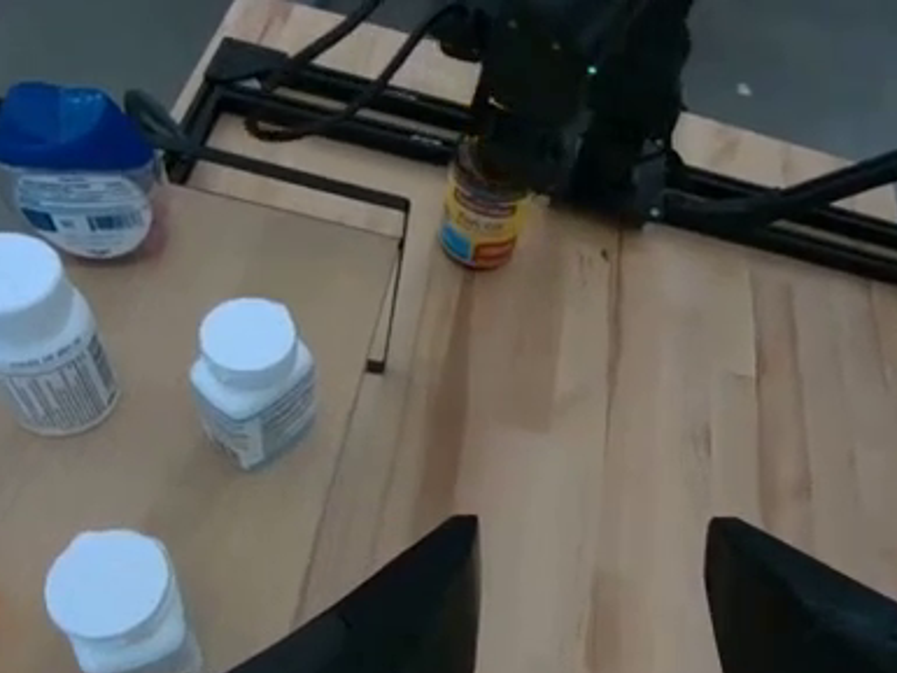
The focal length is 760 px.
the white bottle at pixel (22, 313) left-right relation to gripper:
left
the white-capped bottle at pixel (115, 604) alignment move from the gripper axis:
15.5cm to the left, 9.0cm down
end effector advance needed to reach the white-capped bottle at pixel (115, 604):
12.3cm
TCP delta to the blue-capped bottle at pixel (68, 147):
23.0cm to the left, 5.9cm up, 27.6cm forward
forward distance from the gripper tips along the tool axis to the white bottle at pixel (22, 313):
19.6cm
